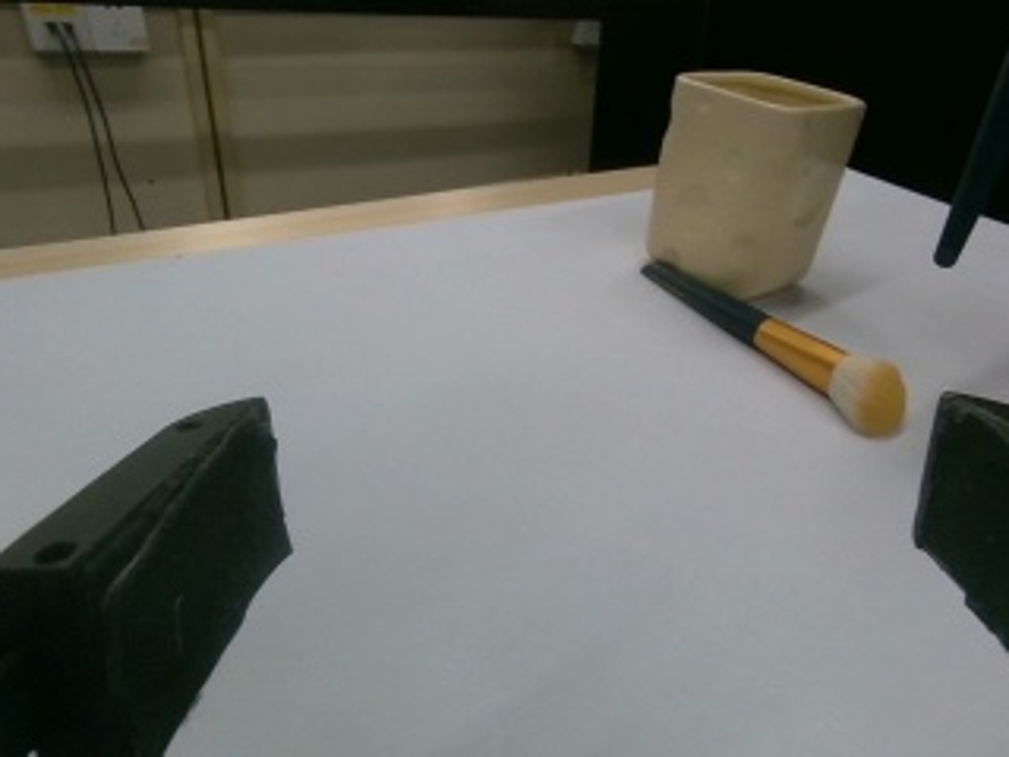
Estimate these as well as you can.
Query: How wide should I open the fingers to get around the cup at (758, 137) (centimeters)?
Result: 9.7 centimeters
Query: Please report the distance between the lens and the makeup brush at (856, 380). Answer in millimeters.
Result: 293 millimeters
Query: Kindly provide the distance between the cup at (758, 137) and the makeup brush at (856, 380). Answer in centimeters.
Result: 12.8 centimeters
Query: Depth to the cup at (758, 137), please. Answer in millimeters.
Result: 332 millimeters
